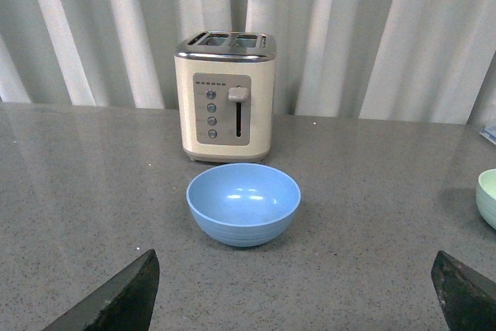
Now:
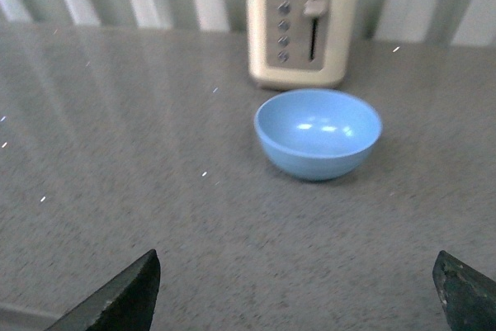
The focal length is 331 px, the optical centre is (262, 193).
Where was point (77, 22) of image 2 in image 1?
[5, 100]
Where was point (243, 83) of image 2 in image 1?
[177, 157]
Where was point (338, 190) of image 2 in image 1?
[269, 254]
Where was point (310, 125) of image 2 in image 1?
[239, 196]
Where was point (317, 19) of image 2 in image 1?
[240, 102]
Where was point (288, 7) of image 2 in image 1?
[213, 93]
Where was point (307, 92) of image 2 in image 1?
[235, 165]
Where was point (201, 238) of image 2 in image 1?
hidden
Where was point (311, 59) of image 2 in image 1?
[238, 135]
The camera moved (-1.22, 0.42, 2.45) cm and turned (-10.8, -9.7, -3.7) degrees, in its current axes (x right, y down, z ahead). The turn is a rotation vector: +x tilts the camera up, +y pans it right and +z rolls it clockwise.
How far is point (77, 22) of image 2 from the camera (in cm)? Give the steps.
In image 1: (5, 100)
Lens distortion: small
Without the rotation = (5, 100) rotated by (10.8, 9.7, 3.7) degrees = (78, 28)
Shift in y = 28 − 22 = 6 px, too small to triangulate
Depth by eye ≈ 80.9 cm
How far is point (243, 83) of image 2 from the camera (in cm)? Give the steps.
In image 1: (177, 157)
Lens distortion: small
Without the rotation = (177, 157) rotated by (10.8, 9.7, 3.7) degrees = (237, 90)
Shift in y = 90 − 83 = 7 px, too small to triangulate
Depth by eye ≈ 54.9 cm
